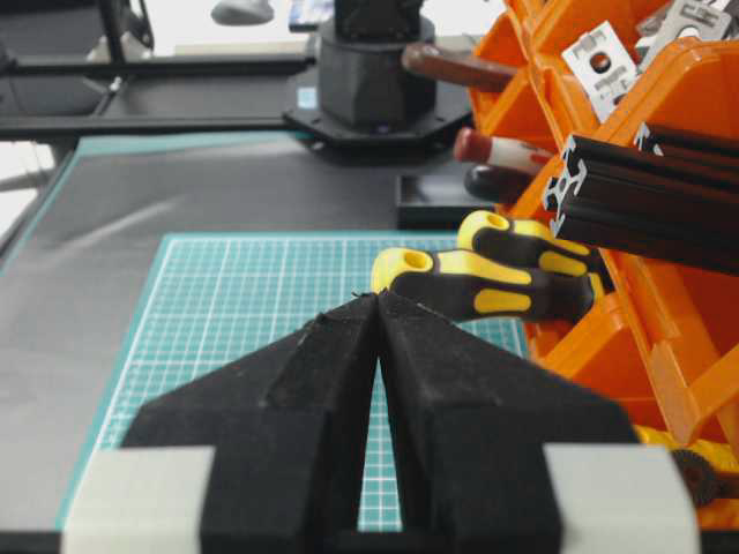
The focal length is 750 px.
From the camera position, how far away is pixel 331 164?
0.666 metres

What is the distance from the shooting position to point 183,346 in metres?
0.487

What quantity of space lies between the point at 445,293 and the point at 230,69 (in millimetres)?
549

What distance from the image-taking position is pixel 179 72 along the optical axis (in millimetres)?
810

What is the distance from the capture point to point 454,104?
70.0cm

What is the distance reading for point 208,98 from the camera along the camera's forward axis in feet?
2.533

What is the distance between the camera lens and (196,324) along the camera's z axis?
0.504m

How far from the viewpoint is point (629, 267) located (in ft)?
0.979

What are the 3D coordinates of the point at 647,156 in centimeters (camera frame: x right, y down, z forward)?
(9.6, -4.5, 25.4)

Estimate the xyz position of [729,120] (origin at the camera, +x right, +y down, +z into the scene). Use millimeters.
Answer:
(133, -61, 274)

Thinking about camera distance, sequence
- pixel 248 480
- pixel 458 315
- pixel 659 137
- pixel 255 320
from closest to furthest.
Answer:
pixel 248 480 → pixel 659 137 → pixel 458 315 → pixel 255 320

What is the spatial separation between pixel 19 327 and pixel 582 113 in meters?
0.383

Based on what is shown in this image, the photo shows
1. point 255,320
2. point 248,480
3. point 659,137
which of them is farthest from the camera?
point 255,320

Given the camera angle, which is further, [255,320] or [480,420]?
[255,320]

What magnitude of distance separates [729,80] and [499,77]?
22.6 cm

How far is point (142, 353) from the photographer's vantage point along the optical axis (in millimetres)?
484

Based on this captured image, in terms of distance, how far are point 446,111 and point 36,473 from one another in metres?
0.462

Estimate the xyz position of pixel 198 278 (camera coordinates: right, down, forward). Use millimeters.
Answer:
(-120, -6, 541)

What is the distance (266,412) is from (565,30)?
39.2cm

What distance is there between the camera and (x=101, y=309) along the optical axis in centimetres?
52.1

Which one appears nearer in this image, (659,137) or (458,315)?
(659,137)

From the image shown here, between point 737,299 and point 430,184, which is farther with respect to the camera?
point 430,184
